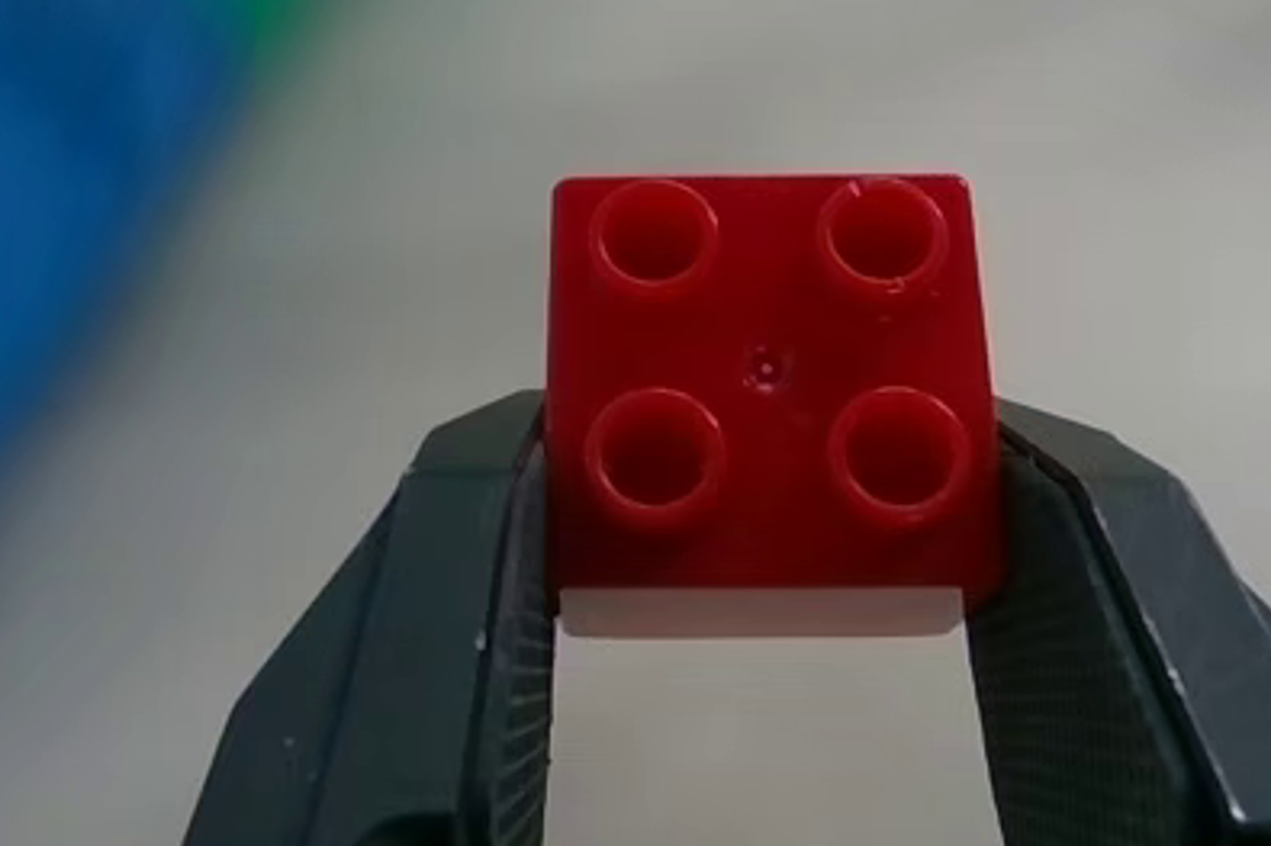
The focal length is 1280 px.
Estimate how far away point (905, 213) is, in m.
0.095
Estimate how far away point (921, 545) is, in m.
0.086
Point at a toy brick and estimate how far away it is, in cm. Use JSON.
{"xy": [770, 390], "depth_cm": 9.1}
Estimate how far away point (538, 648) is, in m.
0.080
